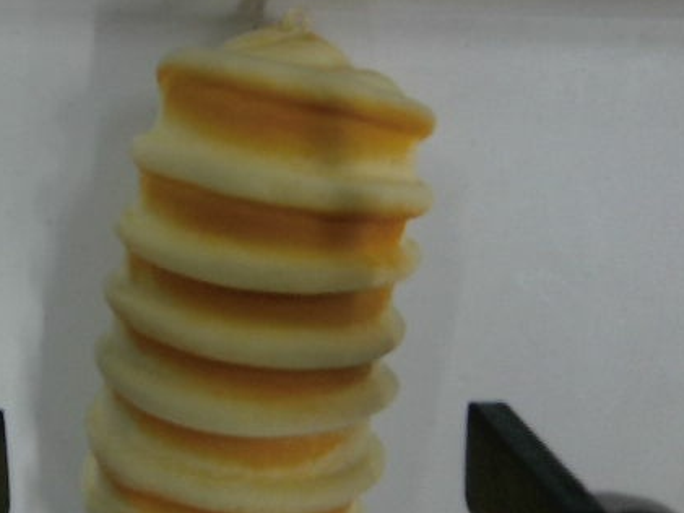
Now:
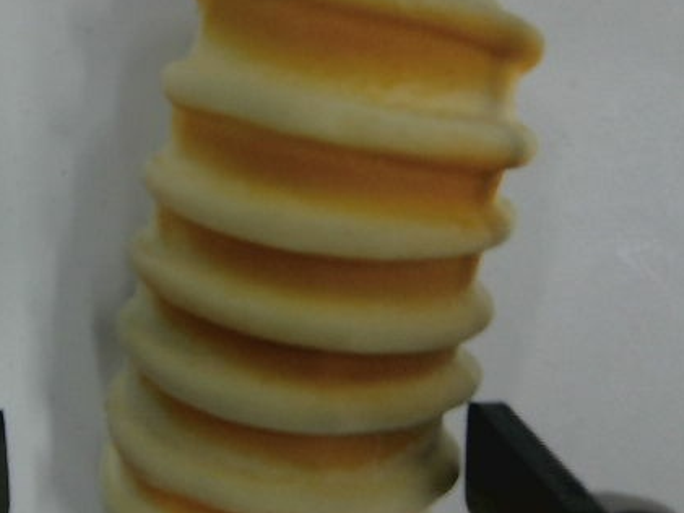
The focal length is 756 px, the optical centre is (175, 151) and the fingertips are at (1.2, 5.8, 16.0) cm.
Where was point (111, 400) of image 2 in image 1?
[90, 416]
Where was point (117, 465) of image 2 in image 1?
[96, 470]
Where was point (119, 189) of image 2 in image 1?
[95, 236]
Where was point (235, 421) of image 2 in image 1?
[194, 426]
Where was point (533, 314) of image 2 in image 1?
[446, 332]
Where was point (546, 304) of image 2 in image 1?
[456, 324]
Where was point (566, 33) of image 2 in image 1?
[463, 102]
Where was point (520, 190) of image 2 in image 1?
[428, 231]
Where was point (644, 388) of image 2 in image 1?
[545, 394]
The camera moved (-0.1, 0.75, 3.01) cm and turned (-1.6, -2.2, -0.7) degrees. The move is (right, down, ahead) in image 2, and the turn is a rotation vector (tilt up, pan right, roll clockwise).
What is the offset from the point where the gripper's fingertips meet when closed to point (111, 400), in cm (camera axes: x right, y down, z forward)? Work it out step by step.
Same point in image 1: (90, 416)
Lens distortion: small, but the shift is too small to rely on once the turn is undone
Estimated depth ~ 14.1 cm
Right of the camera = (x - centre x) * depth / focal length = (111 - 175) * 14.1 / 756 = -1.2 cm
Down from the camera = (y - centre y) * depth / focal length = (400 - 151) * 14.1 / 756 = 4.6 cm
Offset = (right, down, depth) - fingertips = (-1.2, 4.6, 14.1) - (1.2, 5.8, 16.0) = (-2.4, -1.2, -1.9) cm
Is that point where the fingertips would close? maybe
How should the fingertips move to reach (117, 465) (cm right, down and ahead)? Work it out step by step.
Same point in image 1: (96, 470)
Lens distortion: small
Corrected for the turn = (96, 470) rotated by (1.6, 2.2, 0.7) degrees = (122, 444)
Shift in y = 444 - 465 = -21 px
Pixels from centre = 444 - 151 = 293 px
Depth = (focal length * move down - pixels from centre * move ahead) / shift = (756 * 0.75 - 293 * 3.01) / (-21) = (567 - 881.93) / (-21) = -314.93 / (-21) = 15.0 cm
Right of the camera = (x - centre x) * depth / focal length = (117 - 175) * 15.0 / 756 = -1.2 cm
Down from the camera = (y - centre y) * depth / focal length = (465 - 151) * 15.0 / 756 = 6.2 cm
Offset = (right, down, depth) - fingertips = (-1.2, 6.2, 15.0) - (1.2, 5.8, 16.0) = (-2.4, 0.4, -1.0) cm
Is that point where the fingertips would close? maybe
